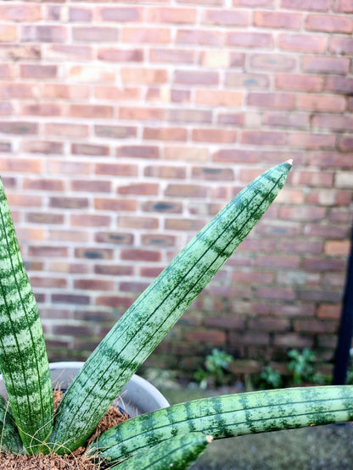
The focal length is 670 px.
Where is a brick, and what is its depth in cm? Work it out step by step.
Pixel: (302, 42)
Edges: (278, 41), (327, 45)
Size in pixels = sqrt((327 - 278)^2 + (45 - 41)^2) = 49 px
Real size: about 20.7 cm
Distance from the camera = focal length * real size / size in pixels = 670 * 20.7 / 49 = 283.0 cm
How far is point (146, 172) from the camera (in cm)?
302.1
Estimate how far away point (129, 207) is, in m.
3.06
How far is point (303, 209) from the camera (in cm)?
306.5
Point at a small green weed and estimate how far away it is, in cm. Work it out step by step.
Pixel: (214, 369)
Edges: (201, 388), (226, 353)
Size in pixels = sqrt((226 - 201)^2 + (388 - 353)^2) = 43 px
Real size: about 20.8 cm
Distance from the camera = focal length * real size / size in pixels = 670 * 20.8 / 43 = 324.1 cm
